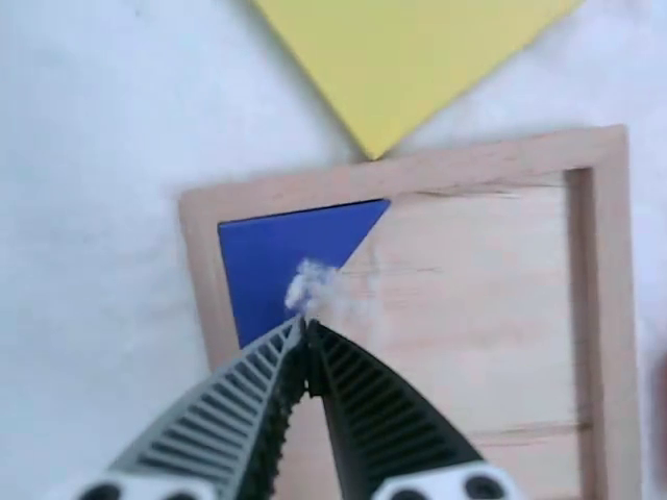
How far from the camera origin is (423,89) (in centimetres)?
11.7

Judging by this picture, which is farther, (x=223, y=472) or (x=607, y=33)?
(x=607, y=33)

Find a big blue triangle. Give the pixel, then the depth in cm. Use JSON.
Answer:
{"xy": [281, 255], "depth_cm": 12.8}

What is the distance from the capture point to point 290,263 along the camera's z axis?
12.9 cm

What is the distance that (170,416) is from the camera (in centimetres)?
9.3

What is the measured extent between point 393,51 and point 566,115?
4.7 centimetres

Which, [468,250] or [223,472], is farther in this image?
[468,250]

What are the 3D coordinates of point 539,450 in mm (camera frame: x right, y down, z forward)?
(65, 62, 142)

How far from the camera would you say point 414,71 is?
0.380 ft

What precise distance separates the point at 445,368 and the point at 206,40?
0.110 m

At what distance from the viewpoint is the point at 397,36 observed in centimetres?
11.4

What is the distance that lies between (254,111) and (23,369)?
10.8 cm

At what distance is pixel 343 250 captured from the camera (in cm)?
12.8

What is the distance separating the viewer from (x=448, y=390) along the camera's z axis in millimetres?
138

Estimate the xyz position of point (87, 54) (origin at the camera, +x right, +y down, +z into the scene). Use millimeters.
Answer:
(-61, -49, 124)

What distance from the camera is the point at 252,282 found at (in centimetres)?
13.1

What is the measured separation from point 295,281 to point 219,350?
0.101ft
